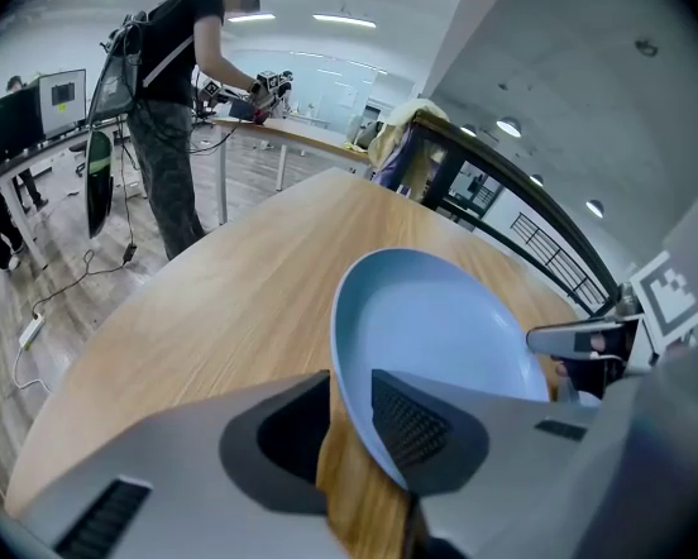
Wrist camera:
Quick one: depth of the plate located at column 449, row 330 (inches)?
7.3 inches
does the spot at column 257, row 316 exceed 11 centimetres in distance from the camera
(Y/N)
Y
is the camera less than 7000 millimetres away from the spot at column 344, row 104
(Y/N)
Y
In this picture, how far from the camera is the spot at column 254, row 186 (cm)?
189.6 centimetres
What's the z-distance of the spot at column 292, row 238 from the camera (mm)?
218 millimetres
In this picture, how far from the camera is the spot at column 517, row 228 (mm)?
5423 millimetres
